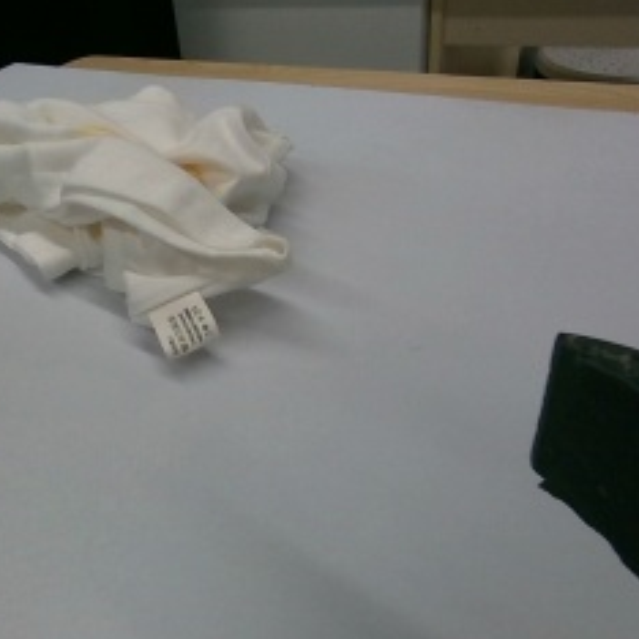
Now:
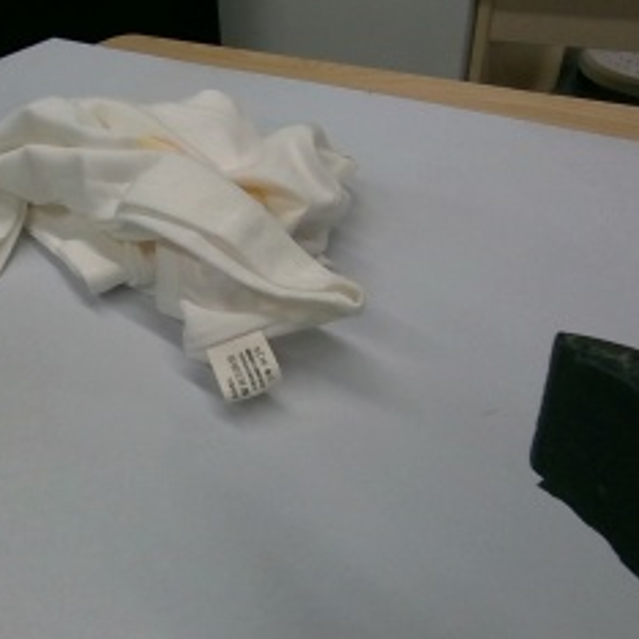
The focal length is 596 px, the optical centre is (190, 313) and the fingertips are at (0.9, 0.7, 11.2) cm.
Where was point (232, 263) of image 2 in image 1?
[166, 230]
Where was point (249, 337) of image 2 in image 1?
[187, 298]
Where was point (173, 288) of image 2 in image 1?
[117, 262]
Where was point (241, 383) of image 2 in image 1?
[181, 340]
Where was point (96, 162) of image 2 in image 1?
[42, 154]
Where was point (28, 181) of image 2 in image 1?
out of view
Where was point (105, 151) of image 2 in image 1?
[49, 143]
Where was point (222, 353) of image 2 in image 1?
[163, 315]
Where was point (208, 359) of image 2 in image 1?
[151, 322]
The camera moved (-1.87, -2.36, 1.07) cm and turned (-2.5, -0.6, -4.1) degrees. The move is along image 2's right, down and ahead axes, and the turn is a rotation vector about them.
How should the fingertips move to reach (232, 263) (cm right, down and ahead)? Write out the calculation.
Same point in image 1: (166, 230)
Lens distortion: small
Without the rotation = (166, 230) rotated by (2.5, 0.6, 4.1) degrees = (179, 202)
Disparity in y = 202 - 263 = -61 px
Pixels from centre = 202 - 313 = -111 px
Depth = (focal length · move down - pixels from centre · move ahead) / disparity = (596 · (-2.36) - (-111) · 1.07) / (-61) = (-1406.56 - (-118.77)) / (-61) = -1287.79 / (-61) = 21.1 cm
Right of the camera = (x - centre x) · depth / focal length = (232 - 190) · 21.1 / 596 = 1.5 cm
Down from the camera = (y - centre y) · depth / focal length = (263 - 313) · 21.1 / 596 = -1.8 cm
Offset = (right, down, depth) - fingertips = (1.5, -1.8, 21.1) - (0.9, 0.7, 11.2) = (0.6, -2.5, 9.9) cm
Is that point where the fingertips would close? no
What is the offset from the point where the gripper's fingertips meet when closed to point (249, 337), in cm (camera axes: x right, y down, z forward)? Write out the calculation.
Same point in image 1: (187, 298)
Lens distortion: small
Without the rotation = (187, 298) rotated by (2.5, 0.6, 4.1) degrees = (195, 272)
Disparity in y = 272 - 337 = -65 px
Pixels from centre = 272 - 313 = -41 px
Depth = (focal length · move down - pixels from centre · move ahead) / disparity = (596 · (-2.36) - (-41) · 1.07) / (-65) = (-1406.56 - (-43.87)) / (-65) = -1362.69 / (-65) = 21.0 cm
Right of the camera = (x - centre x) · depth / focal length = (249 - 190) · 21.0 / 596 = 2.1 cm
Down from the camera = (y - centre y) · depth / focal length = (337 - 313) · 21.0 / 596 = 0.8 cm
Offset = (right, down, depth) - fingertips = (2.1, 0.8, 21.0) - (0.9, 0.7, 11.2) = (1.2, 0.1, 9.8) cm
Is that point where the fingertips would close? no
